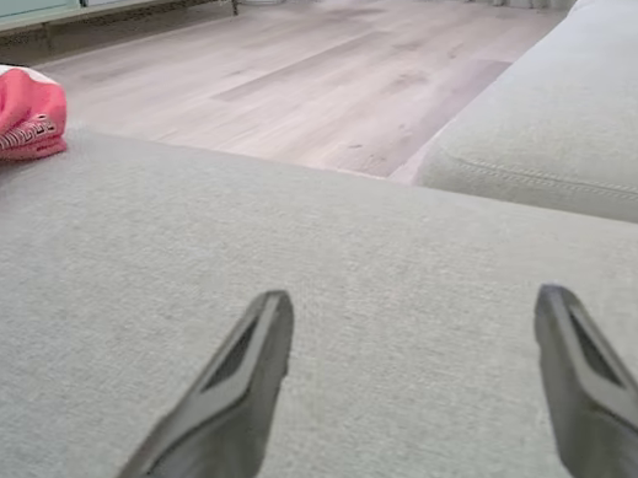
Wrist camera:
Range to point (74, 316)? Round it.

Somewhere near 30 centimeters.

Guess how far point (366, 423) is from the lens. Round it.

Its depth is about 22 centimeters.

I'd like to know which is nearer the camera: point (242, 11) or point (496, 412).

Looks like point (496, 412).

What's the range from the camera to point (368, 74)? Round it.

About 213 centimeters.

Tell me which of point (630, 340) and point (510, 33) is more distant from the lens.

point (510, 33)

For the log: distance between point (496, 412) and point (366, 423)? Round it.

My estimate is 5 centimeters.

